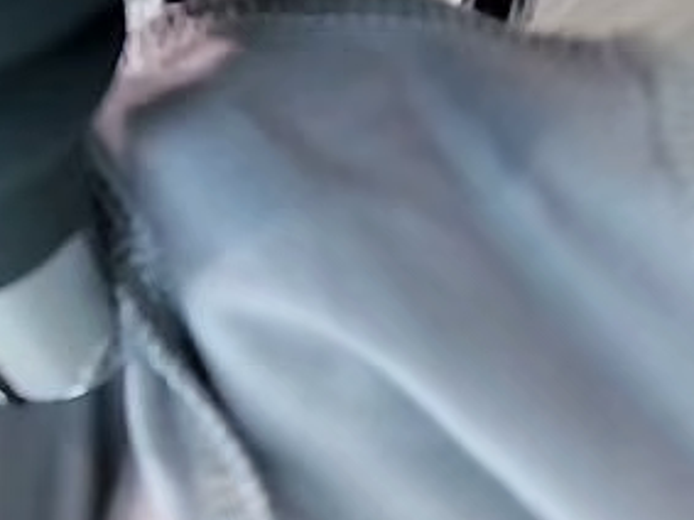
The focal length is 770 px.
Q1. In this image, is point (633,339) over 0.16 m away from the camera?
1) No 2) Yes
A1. 1

